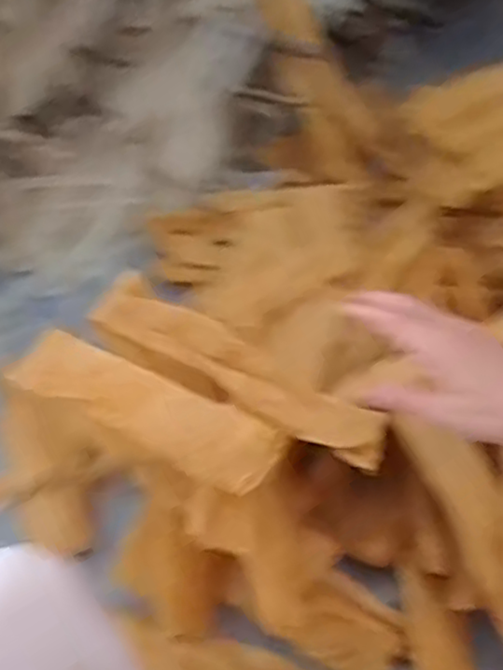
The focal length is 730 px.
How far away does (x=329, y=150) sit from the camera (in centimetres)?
127.0

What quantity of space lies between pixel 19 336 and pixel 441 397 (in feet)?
2.448

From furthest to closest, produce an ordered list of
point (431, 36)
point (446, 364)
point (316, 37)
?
point (431, 36)
point (316, 37)
point (446, 364)

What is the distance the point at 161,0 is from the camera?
1.191m

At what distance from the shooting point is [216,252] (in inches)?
42.66

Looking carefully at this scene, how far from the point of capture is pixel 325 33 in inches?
50.33

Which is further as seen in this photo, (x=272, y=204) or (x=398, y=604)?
(x=272, y=204)

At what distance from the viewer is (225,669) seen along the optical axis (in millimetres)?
729

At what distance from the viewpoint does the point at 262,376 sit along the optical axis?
77.6 cm

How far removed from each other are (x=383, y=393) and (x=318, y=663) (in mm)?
405

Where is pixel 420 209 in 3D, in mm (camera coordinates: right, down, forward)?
(251, -186, 1098)

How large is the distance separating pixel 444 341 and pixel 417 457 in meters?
0.363

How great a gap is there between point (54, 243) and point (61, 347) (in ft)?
1.583

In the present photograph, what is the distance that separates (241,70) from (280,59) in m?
0.067

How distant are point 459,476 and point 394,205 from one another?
0.517m

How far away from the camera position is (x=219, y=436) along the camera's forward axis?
69.0 centimetres

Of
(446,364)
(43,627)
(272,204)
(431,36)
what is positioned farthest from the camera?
(431,36)

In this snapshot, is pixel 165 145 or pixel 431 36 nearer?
pixel 165 145

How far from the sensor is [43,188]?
1126mm

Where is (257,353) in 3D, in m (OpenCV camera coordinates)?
(0.006, 0.020, 0.781)

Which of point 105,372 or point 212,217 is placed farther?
point 212,217

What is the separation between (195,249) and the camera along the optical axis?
1103 millimetres

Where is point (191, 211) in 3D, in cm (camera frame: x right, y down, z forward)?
(-9.6, -19.7, 117.4)
